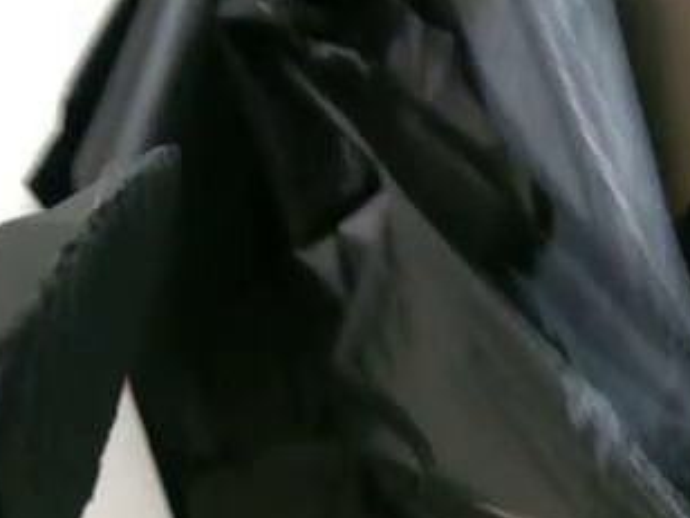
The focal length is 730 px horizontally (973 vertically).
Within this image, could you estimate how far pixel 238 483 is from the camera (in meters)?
0.287

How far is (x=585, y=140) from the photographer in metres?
0.128

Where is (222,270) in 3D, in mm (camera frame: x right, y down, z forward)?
(-43, 2, 262)

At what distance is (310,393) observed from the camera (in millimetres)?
283

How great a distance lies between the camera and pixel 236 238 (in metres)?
0.260

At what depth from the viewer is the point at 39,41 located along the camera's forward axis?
240 millimetres

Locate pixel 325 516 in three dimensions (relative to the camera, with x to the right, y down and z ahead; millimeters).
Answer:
(-7, 78, 303)

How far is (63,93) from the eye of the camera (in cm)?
24.7

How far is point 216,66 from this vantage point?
0.799 ft

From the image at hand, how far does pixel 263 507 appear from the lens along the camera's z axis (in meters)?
0.292

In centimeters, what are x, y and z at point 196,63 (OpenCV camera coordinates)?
(-4.9, -4.8, 24.0)

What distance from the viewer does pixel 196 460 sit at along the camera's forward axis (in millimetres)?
280
